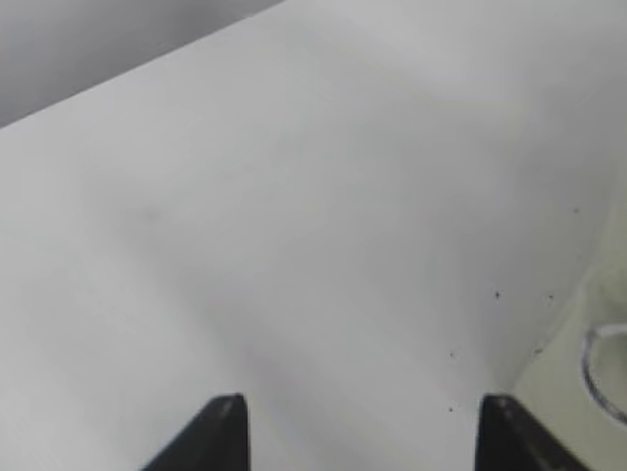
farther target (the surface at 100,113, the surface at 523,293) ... The surface at 100,113.
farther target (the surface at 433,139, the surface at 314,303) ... The surface at 433,139.
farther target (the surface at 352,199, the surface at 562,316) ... The surface at 352,199.
